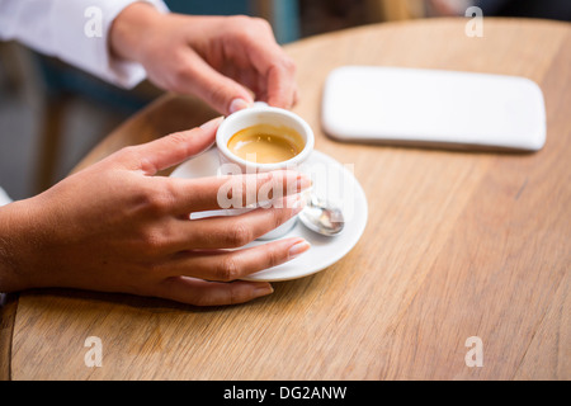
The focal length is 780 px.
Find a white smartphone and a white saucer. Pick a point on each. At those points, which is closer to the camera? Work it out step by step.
White smartphone: at (433, 109), depth ≈ 49.9 cm
White saucer: at (325, 188), depth ≈ 45.0 cm
Compare the depths: 45.0 < 49.9
Answer: white saucer
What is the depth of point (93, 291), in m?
0.412
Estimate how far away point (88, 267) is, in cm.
40.1
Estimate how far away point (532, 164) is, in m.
0.480
